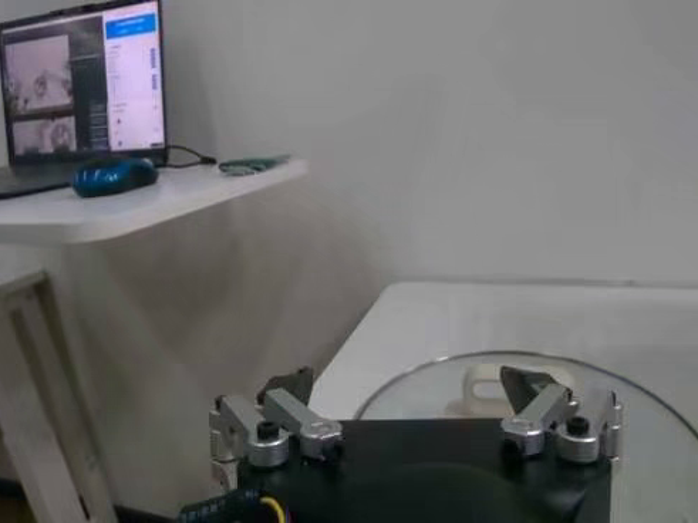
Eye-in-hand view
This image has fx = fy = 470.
between the spot at pixel column 253, row 29 and the spot at pixel column 539, row 356 which is further from camera The spot at pixel column 253, row 29
Is the gap between the camera and the spot at pixel column 657, row 357 smaller than 29 inches? Answer yes or no. Yes
camera to the spot at pixel column 599, row 40 distance pls Roughly 22.2 inches
Could you work out the distance between the spot at pixel column 53, row 191 and the spot at pixel column 657, row 357? Roughly 27.4 inches
Which has more distance from the camera: the spot at pixel column 53, row 191 or the spot at pixel column 137, row 365? The spot at pixel column 137, row 365
Can you tell how far the spot at pixel column 688, row 138 is from the camera? Roughly 22.0 inches
